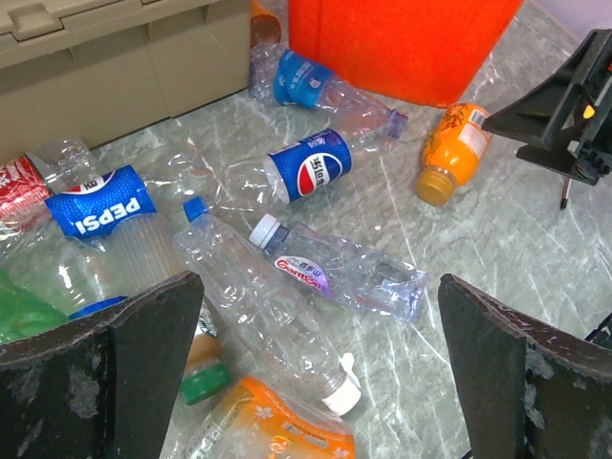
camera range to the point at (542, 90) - 35.4 cm
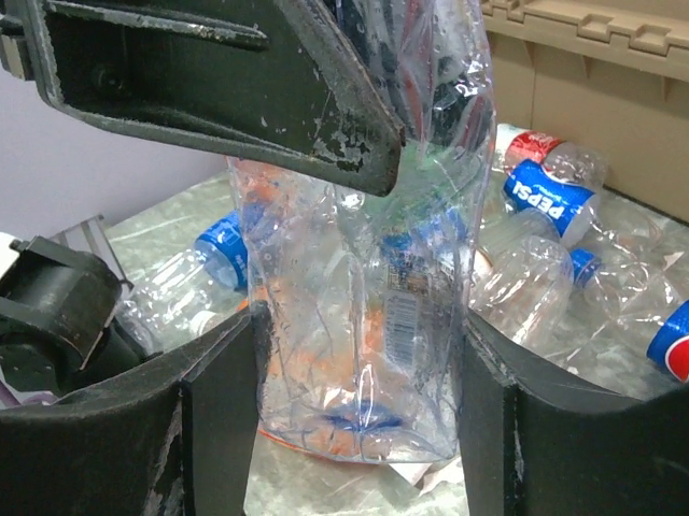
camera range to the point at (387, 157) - 9.5 cm
